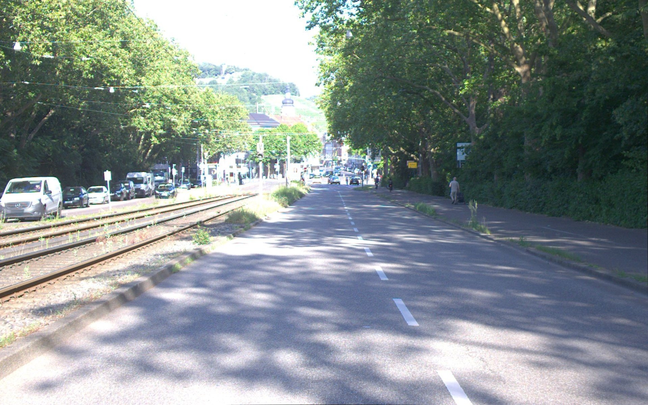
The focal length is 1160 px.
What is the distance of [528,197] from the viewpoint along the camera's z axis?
172 ft

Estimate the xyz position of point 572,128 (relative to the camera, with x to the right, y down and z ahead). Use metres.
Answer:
(8.22, -2.29, 37.89)

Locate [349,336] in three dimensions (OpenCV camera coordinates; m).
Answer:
(0.28, 1.40, 11.83)

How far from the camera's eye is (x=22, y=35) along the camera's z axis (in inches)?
2303

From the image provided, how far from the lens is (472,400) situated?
843cm

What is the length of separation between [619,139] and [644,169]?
72.5 inches

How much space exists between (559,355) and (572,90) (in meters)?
28.6

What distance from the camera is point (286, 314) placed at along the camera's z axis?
541 inches

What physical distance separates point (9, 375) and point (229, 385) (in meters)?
1.66

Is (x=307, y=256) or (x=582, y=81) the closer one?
(x=307, y=256)

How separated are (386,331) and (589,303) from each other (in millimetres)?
4405

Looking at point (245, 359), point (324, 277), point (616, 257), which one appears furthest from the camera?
point (616, 257)

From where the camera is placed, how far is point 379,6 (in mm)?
58146

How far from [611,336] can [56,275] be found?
10153 mm

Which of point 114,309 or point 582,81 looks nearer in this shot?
point 114,309

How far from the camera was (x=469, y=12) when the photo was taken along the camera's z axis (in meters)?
54.5

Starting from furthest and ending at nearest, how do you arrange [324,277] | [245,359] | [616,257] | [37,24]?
1. [37,24]
2. [616,257]
3. [324,277]
4. [245,359]

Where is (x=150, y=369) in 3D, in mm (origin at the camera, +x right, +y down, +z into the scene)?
(-1428, 1409, 9620)

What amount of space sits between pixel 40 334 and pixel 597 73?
87.5 feet

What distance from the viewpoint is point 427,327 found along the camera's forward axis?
12.6m

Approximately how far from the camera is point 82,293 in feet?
49.5

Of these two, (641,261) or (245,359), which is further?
(641,261)

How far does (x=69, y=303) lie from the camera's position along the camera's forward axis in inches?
547
